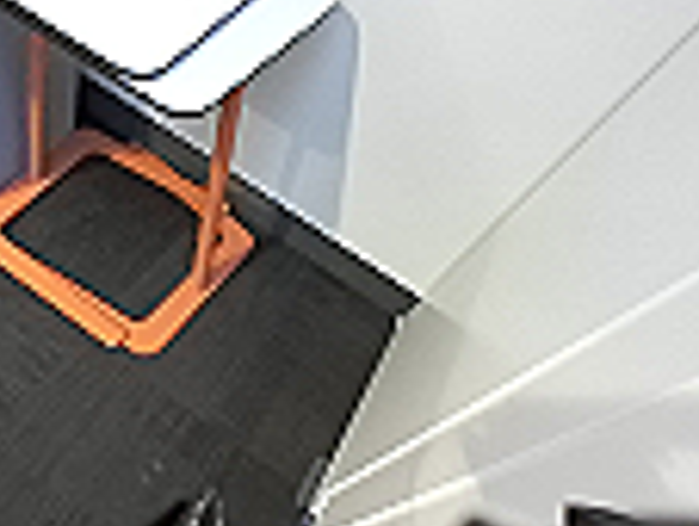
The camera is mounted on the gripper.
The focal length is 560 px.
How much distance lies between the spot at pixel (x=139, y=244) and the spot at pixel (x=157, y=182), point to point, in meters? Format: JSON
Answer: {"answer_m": 0.204}
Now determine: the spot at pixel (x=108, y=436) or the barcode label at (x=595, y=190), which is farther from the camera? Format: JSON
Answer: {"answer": null}
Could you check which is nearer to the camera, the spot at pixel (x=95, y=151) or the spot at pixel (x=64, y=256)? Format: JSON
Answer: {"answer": "spot at pixel (x=64, y=256)"}
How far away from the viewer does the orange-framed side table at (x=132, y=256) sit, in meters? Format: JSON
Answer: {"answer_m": 1.207}
